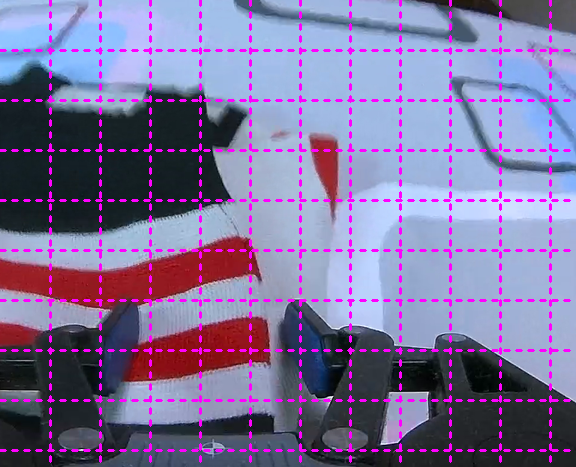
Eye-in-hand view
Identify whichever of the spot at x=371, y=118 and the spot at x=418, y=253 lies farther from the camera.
the spot at x=371, y=118

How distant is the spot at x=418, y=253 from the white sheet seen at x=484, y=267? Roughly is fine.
about 39 millimetres

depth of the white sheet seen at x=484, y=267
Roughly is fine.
about 224 millimetres

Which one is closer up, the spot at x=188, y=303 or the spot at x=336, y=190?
the spot at x=188, y=303

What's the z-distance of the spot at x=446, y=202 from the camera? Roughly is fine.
about 251 millimetres

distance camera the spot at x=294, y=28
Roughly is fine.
about 374 millimetres

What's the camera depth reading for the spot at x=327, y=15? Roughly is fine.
about 406 millimetres

